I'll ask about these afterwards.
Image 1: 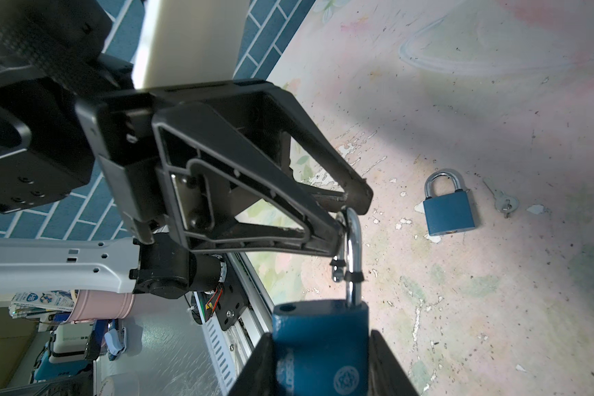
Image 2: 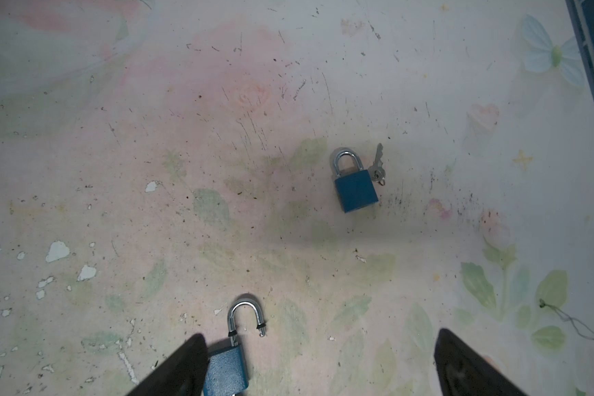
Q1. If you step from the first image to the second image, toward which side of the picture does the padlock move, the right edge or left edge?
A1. Left edge

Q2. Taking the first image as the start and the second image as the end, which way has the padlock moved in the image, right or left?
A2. Left

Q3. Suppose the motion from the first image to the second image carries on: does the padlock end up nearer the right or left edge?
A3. Left

